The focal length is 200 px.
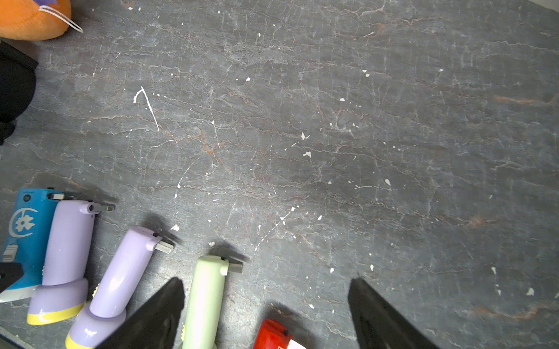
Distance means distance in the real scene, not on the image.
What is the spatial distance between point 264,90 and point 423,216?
0.263 metres

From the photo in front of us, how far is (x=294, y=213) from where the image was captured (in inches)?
10.00

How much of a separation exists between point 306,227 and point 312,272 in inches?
2.02

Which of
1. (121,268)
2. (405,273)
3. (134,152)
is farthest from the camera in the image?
(134,152)

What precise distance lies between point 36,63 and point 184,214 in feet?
0.996

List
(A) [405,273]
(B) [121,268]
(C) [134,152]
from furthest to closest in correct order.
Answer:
(C) [134,152] > (A) [405,273] > (B) [121,268]

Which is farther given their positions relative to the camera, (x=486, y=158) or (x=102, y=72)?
(x=102, y=72)

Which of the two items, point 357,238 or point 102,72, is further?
point 102,72

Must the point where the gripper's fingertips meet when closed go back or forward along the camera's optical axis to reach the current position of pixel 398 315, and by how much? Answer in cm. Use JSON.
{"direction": "back", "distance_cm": 2.9}

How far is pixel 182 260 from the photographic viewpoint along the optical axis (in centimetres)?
24.8

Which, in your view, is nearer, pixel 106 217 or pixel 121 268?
pixel 121 268

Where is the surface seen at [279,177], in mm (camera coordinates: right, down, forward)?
(13, 3, 260)

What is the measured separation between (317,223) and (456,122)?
9.19 inches

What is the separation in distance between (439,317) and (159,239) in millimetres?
351

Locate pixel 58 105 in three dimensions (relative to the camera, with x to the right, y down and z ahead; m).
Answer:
(-0.299, -0.092, 0.277)

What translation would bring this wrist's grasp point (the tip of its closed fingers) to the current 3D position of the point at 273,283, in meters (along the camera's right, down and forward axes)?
(0.005, 0.075, 0.148)

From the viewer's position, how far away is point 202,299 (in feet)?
0.695

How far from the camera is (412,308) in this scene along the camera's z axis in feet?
0.779

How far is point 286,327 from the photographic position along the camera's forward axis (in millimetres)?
236

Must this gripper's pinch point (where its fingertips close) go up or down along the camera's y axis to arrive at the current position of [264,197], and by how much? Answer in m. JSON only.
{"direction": "up", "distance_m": 0.023}

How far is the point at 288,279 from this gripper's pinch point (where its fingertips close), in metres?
0.166

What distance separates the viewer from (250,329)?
23.6cm

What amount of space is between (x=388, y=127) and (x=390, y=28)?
14.4cm

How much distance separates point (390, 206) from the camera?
10.00 inches

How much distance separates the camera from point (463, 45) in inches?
11.19

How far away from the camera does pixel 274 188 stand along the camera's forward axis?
0.258 metres

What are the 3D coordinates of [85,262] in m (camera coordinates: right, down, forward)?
(-0.223, 0.099, 0.236)
